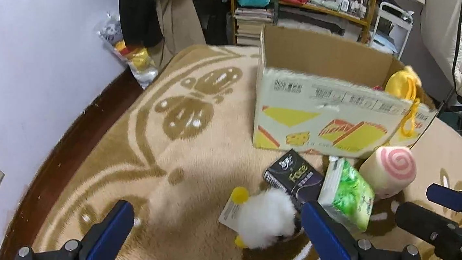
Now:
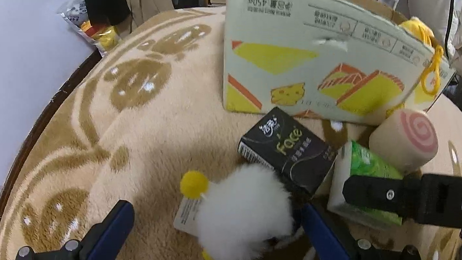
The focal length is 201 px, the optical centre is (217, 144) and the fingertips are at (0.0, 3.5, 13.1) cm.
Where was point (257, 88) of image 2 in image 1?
[277, 134]
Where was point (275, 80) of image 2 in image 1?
[289, 130]
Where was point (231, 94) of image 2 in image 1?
[259, 137]
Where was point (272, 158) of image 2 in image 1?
[285, 183]
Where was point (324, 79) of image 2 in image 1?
[323, 128]
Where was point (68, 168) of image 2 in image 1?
[128, 179]
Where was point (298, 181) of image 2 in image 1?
[301, 199]
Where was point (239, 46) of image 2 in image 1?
[267, 108]
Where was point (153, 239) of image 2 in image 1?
[201, 231]
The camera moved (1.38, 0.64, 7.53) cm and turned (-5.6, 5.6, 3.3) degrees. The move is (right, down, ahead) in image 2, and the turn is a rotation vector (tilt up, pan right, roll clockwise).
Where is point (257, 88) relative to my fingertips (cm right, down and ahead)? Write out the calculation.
Same point in image 1: (277, 134)
Lens distortion: small
Corrected for the turn = (277, 134) rotated by (5.6, -5.6, -3.3) degrees = (255, 112)
Shift in y = 112 − 88 = 24 px
Pixels from centre = 112 − 144 = -32 px
Depth = (focal length × move down − pixels from centre × move ahead) / shift = (201 × 0.64 − (-32) × 7.53) / 24 = (128.64 − (-240.96)) / 24 = 369.6 / 24 = 15.4 cm
Right of the camera ≈ 3.1 cm
Down from the camera ≈ -4.5 cm
Offset = (right, down, depth) − fingertips = (3.1, -4.5, 15.4) − (0.0, 3.5, 13.1) = (3.1, -8.0, 2.3) cm
Between the fingers? no
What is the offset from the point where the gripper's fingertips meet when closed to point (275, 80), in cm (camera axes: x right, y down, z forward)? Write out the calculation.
Same point in image 1: (289, 130)
Lens distortion: too large to triangulate
Estimated depth ≈ 13.7 cm
Right of the camera ≈ 4.2 cm
Down from the camera ≈ -4.6 cm
Offset = (right, down, depth) − fingertips = (4.2, -4.6, 13.7) − (0.0, 3.5, 13.1) = (4.2, -8.1, 0.6) cm
Between the fingers? no
